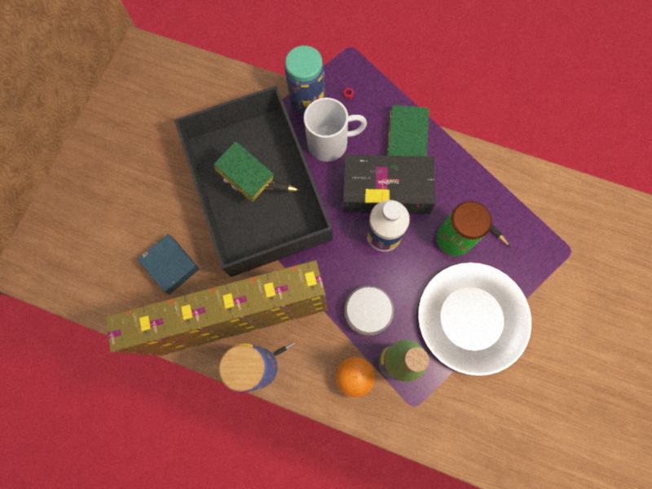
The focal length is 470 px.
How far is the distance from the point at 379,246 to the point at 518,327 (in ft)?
0.92

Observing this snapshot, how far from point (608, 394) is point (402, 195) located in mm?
488

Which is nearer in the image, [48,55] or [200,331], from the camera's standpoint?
[200,331]

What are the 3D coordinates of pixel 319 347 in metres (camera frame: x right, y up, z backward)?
(-0.011, -0.182, -0.832)

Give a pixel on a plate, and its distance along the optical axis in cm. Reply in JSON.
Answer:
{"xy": [474, 319], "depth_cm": 83.4}

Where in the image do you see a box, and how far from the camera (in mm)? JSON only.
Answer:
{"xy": [218, 312], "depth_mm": 656}

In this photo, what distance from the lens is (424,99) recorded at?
192.1 cm

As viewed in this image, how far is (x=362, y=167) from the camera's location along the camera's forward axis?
851 mm

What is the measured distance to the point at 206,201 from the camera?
0.87m

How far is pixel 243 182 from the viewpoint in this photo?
821 mm

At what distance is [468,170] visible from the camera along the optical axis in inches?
35.80

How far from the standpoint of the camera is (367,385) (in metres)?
0.76

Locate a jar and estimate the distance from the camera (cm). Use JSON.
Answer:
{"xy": [304, 77], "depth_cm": 82.5}

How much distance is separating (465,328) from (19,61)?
881 mm

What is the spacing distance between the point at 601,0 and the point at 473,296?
1881mm

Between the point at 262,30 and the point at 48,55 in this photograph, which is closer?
the point at 48,55

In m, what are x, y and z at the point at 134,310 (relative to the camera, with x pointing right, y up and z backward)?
(-0.268, -0.093, -0.659)

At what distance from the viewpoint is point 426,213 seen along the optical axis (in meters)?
0.88

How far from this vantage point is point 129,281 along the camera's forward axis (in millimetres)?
870

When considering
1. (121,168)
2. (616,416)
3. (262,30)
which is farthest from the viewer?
(262,30)

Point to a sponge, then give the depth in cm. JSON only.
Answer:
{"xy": [408, 131], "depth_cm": 89.9}
